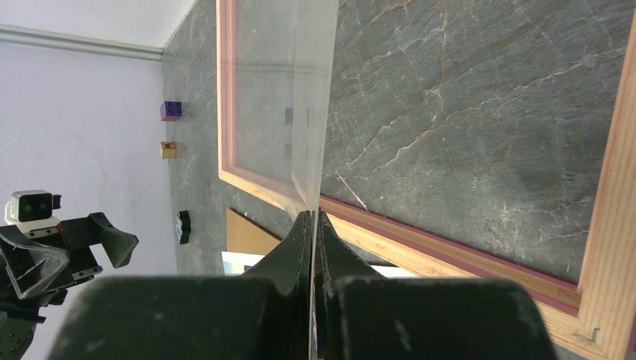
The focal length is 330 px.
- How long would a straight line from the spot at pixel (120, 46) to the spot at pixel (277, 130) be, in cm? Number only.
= 71.3
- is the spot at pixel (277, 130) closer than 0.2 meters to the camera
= No.
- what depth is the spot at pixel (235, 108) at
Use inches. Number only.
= 17.4
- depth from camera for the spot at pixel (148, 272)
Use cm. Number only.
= 89.9
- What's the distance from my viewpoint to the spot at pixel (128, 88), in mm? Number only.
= 857
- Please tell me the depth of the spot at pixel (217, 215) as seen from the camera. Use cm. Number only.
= 54.9
